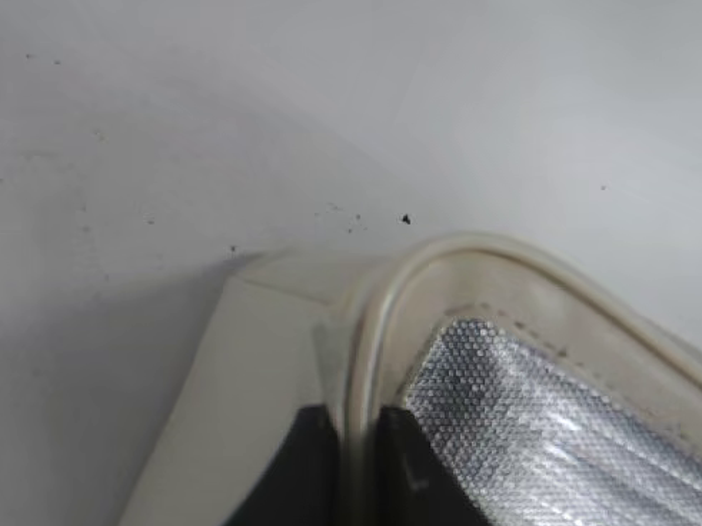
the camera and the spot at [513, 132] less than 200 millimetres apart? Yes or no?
No
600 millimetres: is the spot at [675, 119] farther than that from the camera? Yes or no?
No
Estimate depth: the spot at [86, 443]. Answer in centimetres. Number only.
24.0
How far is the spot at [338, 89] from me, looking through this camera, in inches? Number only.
10.7
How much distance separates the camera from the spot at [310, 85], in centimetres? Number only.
26.8
